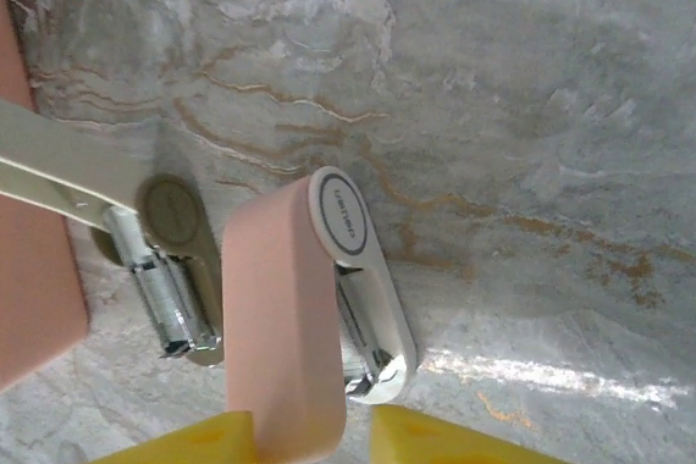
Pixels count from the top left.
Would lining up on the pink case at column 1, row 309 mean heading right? Nope
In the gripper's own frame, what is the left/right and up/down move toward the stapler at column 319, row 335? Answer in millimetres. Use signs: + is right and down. (1, -12)
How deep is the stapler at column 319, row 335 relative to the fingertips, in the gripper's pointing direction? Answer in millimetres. 15
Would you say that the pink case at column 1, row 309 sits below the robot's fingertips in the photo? Nope
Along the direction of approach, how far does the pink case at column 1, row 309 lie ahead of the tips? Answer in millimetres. 76
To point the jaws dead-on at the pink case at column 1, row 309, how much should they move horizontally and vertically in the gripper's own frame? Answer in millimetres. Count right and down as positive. (-111, 20)
